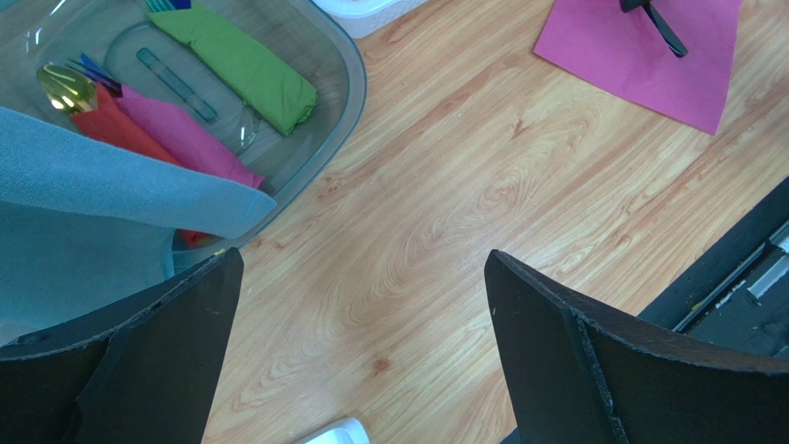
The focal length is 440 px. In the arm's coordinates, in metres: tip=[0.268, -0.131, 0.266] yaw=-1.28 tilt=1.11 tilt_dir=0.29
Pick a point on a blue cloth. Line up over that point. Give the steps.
Blue cloth: at (47, 197)
Going straight down, the gripper lands at: (367, 291)
Offset right in the image ≈ -0.104 m
Offset up in the image ≈ 0.019 m
Image right, in the arm's axes = (cos(yaw), sin(yaw)) = (cos(-1.28), sin(-1.28)) = (0.287, -0.958)
Image up, in the arm's axes = (-sin(yaw), cos(yaw)) = (0.958, 0.287)
Move = offset right * image right + offset up * image up = -0.104 * (0.287, -0.958) + 0.019 * (0.958, 0.287) = (-0.012, 0.105) m
New position = tip + move = (0.268, -0.131) + (-0.012, 0.105) = (0.256, -0.026) m
Distance to move = sqrt((-0.012)^2 + 0.105^2) = 0.106 m
Already lined up (within 0.02 m)? 0.106 >= 0.02, so no
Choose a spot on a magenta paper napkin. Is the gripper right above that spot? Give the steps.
Magenta paper napkin: at (160, 117)
Going straight down, the gripper lands at: (367, 291)
Offset right in the image ≈ -0.189 m
Offset up in the image ≈ 0.151 m
Image right, in the arm's axes = (cos(yaw), sin(yaw)) = (cos(-1.28), sin(-1.28)) = (0.287, -0.958)
Image up, in the arm's axes = (-sin(yaw), cos(yaw)) = (0.958, 0.287)
Move = offset right * image right + offset up * image up = -0.189 * (0.287, -0.958) + 0.151 * (0.958, 0.287) = (0.090, 0.224) m
New position = tip + move = (0.268, -0.131) + (0.090, 0.224) = (0.358, 0.093) m
Distance to move = sqrt(0.090^2 + 0.224^2) = 0.241 m
Lined up (within 0.02 m)? 0.241 >= 0.02, so no
